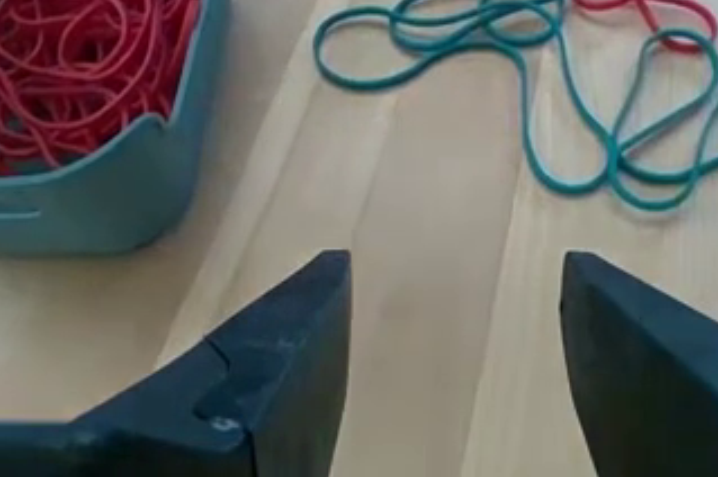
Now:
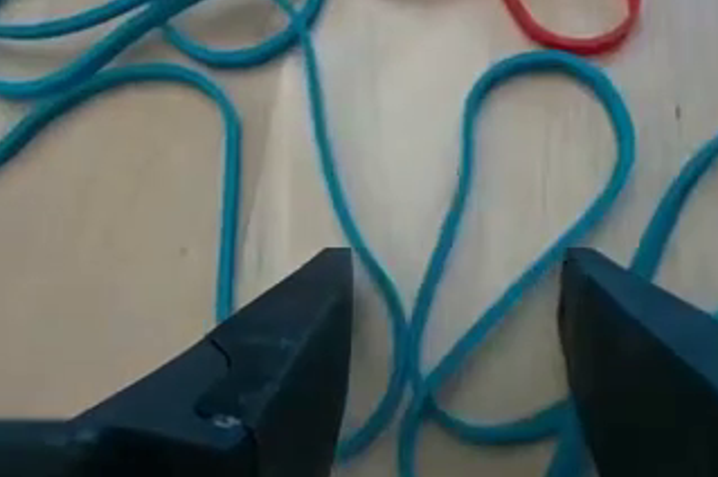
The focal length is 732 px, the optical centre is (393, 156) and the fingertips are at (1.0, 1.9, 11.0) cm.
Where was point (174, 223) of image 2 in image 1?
[497, 105]
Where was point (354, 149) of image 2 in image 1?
[581, 80]
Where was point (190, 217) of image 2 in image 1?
[504, 103]
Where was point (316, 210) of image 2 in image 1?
[563, 103]
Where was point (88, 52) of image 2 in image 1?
[451, 34]
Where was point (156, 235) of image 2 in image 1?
[489, 109]
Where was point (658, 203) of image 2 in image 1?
[716, 104]
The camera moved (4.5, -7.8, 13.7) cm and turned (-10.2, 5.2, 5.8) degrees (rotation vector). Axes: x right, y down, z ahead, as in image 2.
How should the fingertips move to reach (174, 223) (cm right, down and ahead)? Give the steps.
Same point in image 1: (497, 105)
Lens distortion: small
Without the rotation = (497, 105) rotated by (10.2, -5.2, -5.8) degrees = (419, -35)
Parallax in y = -35 − 223 = -258 px
Pixels from centre = -35 − 156 = -191 px
Depth = (focal length × move down − pixels from centre × move ahead) ÷ parallax = (732 × (-7.8) − (-191) × 13.7) ÷ (-258) = (-5709.6 − (-2616.7)) ÷ (-258) = -3092.9 ÷ (-258) = 12.0 cm
Right of the camera = (x − centre x) × depth ÷ focal length = (174 − 393) × 12.0 ÷ 732 = -3.6 cm
Down from the camera = (y − centre y) × depth ÷ focal length = (223 − 156) × 12.0 ÷ 732 = 1.1 cm
Offset = (right, down, depth) − fingertips = (-3.6, 1.1, 12.0) − (1.0, 1.9, 11.0) = (-4.6, -0.8, 1.0) cm
If I closed now, would that point be between the fingertips? maybe
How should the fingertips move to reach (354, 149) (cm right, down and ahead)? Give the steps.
Same point in image 1: (581, 80)
Lens distortion: small
Without the rotation = (581, 80) rotated by (10.2, -5.2, -5.8) degrees = (502, -69)
Parallax in y = -69 − 149 = -218 px
Pixels from centre = -69 − 156 = -225 px
Depth = (focal length × move down − pixels from centre × move ahead) ÷ parallax = (732 × (-7.8) − (-225) × 13.7) ÷ (-218) = (-5709.6 − (-3082.5)) ÷ (-218) = -2627.1 ÷ (-218) = 12.1 cm
Right of the camera = (x − centre x) × depth ÷ focal length = (354 − 393) × 12.1 ÷ 732 = -0.6 cm
Down from the camera = (y − centre y) × depth ÷ focal length = (149 − 156) × 12.1 ÷ 732 = -0.1 cm
Offset = (right, down, depth) − fingertips = (-0.6, -0.1, 12.1) − (1.0, 1.9, 11.0) = (-1.6, -2.0, 1.1) cm
If I closed now, would that point be between the fingertips? no
